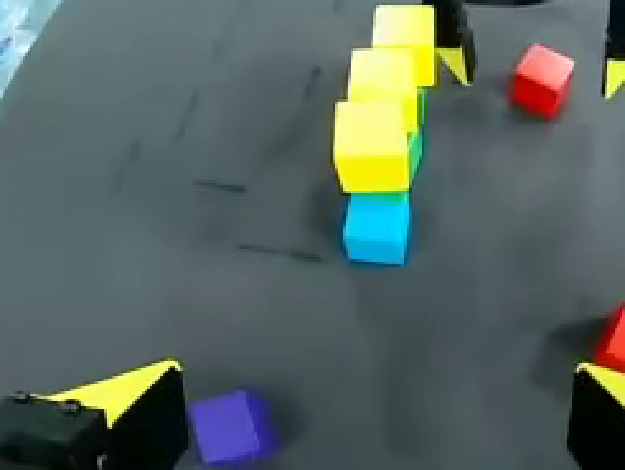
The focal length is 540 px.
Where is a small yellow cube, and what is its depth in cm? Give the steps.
Location: (382, 69)
Edge pixels: (346, 91), (417, 91)
Span in pixels = 417 - 346 = 71 px
Physical span ≈ 3.2 cm
Distance from the camera = focal length * physical span / span in pixels = 540 * 3.2 / 71 = 24.3 cm
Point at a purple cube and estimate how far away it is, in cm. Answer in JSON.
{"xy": [235, 433], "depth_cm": 22.1}
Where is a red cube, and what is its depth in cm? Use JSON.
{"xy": [539, 90], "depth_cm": 31.1}
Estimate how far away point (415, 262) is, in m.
0.288
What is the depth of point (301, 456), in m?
0.239
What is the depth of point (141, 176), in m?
0.336
